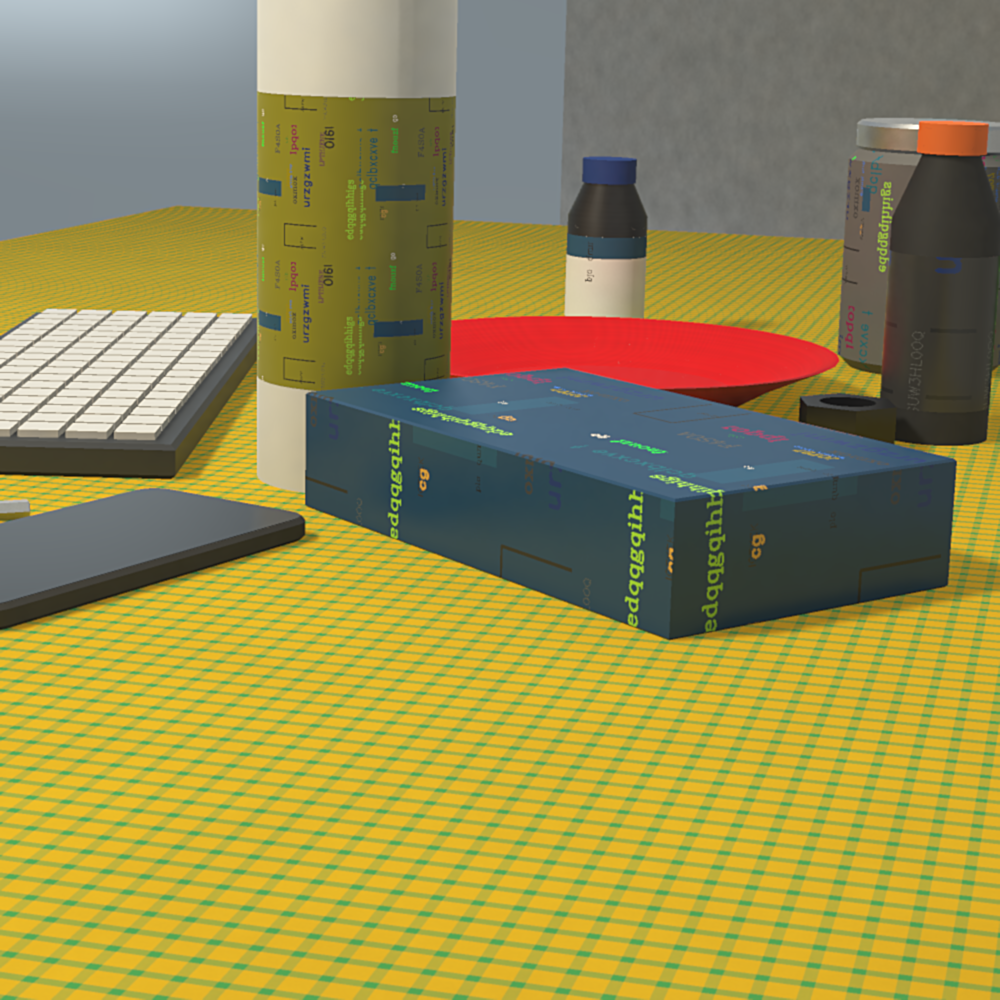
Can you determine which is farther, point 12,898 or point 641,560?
point 641,560

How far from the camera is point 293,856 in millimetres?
490

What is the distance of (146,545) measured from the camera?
72.9 cm

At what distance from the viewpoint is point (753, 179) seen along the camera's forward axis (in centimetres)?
601.8

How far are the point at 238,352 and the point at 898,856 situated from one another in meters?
0.649

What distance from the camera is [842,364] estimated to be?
1192 millimetres

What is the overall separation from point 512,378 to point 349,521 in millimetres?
98

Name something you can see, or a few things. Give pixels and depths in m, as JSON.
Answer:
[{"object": "bottle", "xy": [606, 242], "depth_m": 1.214}, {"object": "keyboard", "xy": [116, 389], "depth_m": 0.963}]

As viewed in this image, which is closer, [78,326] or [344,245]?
[344,245]

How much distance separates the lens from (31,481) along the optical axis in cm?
85.7

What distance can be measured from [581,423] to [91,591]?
18.4 centimetres

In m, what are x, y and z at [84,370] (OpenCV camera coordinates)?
(-0.192, -0.060, 1.025)

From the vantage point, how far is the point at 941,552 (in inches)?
28.69

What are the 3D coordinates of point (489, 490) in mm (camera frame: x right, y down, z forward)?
(-3, -3, 729)

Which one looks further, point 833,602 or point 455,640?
point 833,602

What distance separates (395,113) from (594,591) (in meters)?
0.225

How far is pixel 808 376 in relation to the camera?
1.008 metres

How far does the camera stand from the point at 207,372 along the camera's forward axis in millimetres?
1024
